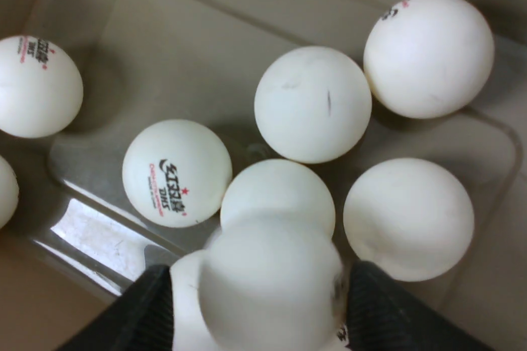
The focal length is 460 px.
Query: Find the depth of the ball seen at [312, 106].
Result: I'd say 13.4 cm.
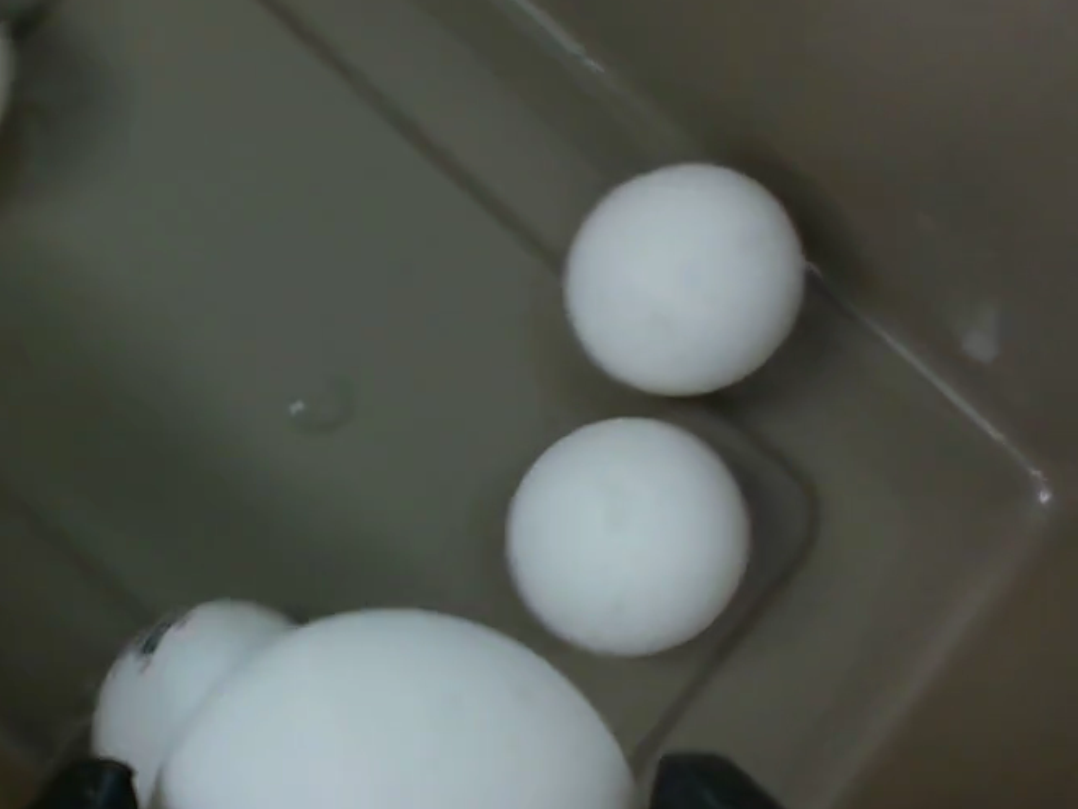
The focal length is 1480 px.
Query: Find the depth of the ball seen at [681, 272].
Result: I'd say 23.9 cm.
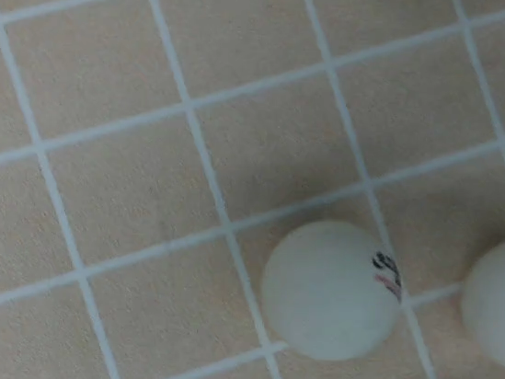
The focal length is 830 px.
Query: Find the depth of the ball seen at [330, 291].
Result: I'd say 22.8 cm.
